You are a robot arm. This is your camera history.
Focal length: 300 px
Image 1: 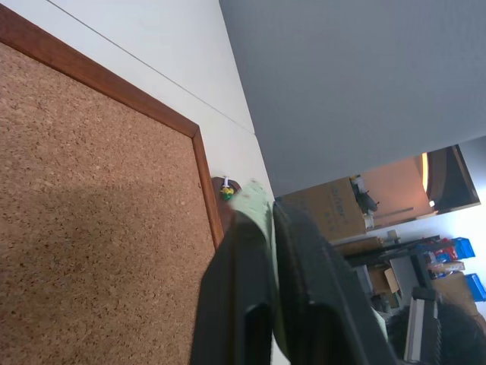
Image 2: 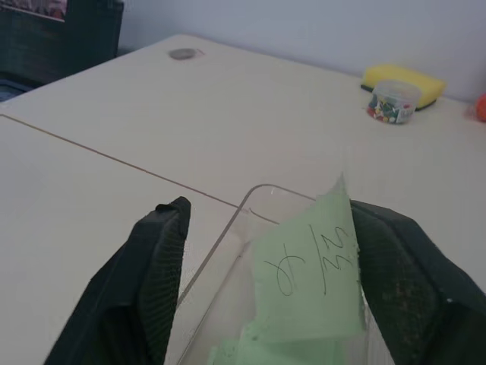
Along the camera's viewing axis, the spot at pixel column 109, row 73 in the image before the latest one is eighteen centimetres out.
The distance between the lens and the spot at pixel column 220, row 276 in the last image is twenty-two centimetres.
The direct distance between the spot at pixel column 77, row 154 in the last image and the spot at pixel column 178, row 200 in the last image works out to twenty-seven centimetres.
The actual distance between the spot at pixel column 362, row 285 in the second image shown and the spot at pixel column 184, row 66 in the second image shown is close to fifty-three centimetres.
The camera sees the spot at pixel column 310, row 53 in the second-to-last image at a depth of sixty-seven centimetres.
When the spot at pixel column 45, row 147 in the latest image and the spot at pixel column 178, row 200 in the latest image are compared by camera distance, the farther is the spot at pixel column 45, row 147 in the latest image.
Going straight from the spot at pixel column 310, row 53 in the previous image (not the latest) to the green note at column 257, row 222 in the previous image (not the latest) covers sixty-nine centimetres.
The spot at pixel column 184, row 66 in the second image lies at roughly fifty-four centimetres from the camera.
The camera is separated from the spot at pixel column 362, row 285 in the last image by eight centimetres.
